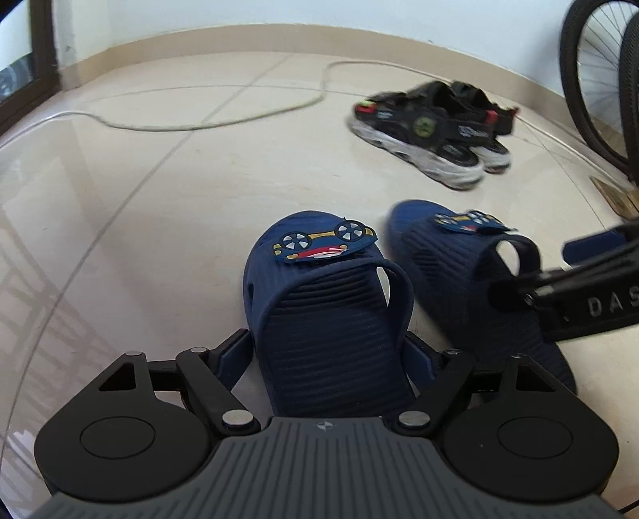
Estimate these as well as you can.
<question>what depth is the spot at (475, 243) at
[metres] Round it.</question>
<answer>That's 0.16 meters.</answer>
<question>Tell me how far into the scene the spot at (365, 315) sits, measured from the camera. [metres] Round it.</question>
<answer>Somewhere near 0.16 meters.</answer>
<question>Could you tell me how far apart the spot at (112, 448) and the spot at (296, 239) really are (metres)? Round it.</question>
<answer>It comes to 0.12 meters.</answer>
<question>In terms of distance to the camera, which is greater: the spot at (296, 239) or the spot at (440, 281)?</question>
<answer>The spot at (440, 281) is the more distant one.</answer>
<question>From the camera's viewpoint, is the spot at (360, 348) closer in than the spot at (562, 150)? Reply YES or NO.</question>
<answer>YES.</answer>
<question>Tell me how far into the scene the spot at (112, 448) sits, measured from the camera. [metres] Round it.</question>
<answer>Its depth is about 0.04 meters.</answer>
